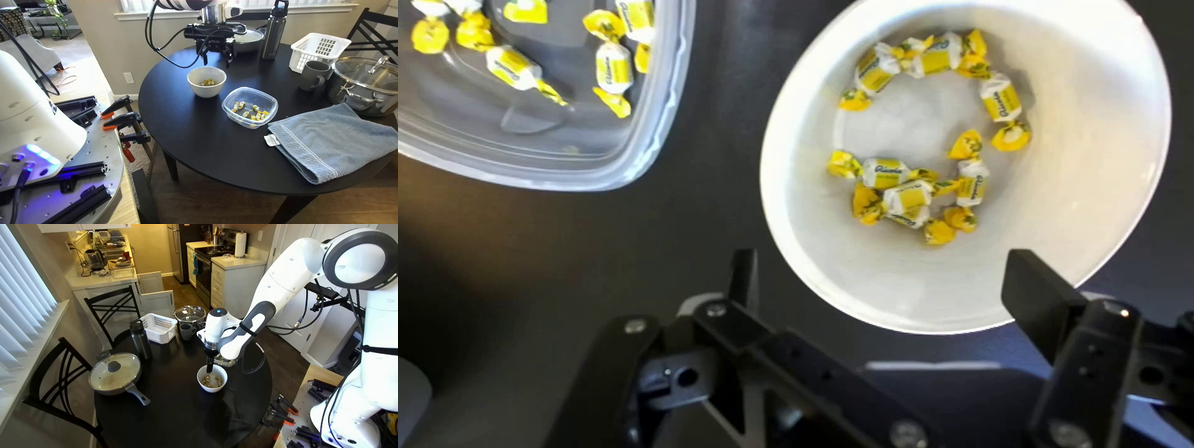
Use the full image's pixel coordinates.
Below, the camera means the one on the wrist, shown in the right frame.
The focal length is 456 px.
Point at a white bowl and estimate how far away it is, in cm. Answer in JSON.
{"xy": [1075, 136], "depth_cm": 20.8}
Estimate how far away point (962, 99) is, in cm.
24.1
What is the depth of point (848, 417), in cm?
7.2
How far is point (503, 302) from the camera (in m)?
0.328
